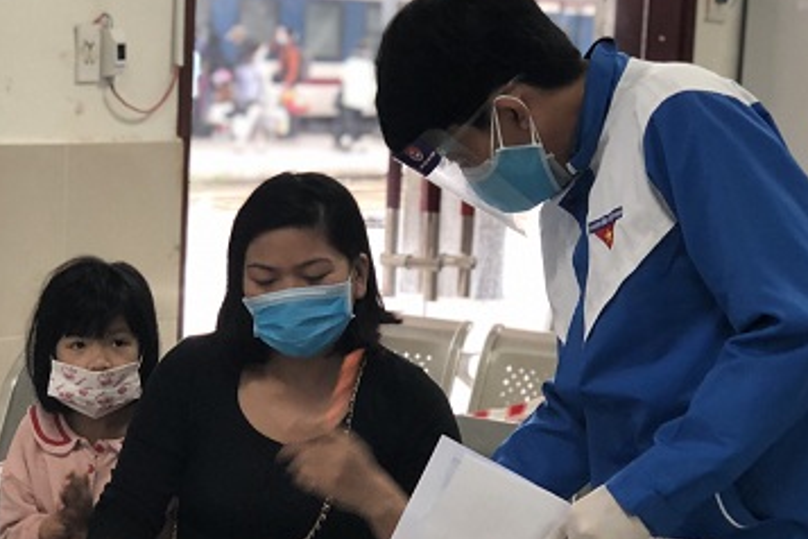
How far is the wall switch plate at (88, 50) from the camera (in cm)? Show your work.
Edge pixels: (87, 22), (87, 85)
Physical span ≈ 15.8 cm
Apparent span = 85 - 22 = 63 px
Focal length ≈ 2050 px
Distance from the camera = focal length × physical span / apparent span = 2050 × 15.8 / 63 = 514.1 cm
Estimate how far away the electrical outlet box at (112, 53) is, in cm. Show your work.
Edge pixels: (113, 26), (113, 81)
Physical span ≈ 13.9 cm
Apparent span = 81 - 26 = 55 px
Distance from the camera = focal length × physical span / apparent span = 2050 × 13.9 / 55 = 518.1 cm
